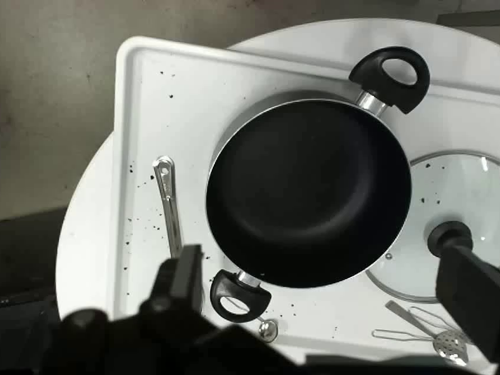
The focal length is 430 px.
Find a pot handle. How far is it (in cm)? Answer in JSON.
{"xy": [399, 94], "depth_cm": 46.8}
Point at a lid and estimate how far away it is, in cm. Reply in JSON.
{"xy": [469, 190], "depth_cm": 62.1}
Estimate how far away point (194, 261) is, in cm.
14.3
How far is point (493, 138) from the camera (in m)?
0.590
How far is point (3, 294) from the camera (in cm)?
119.3
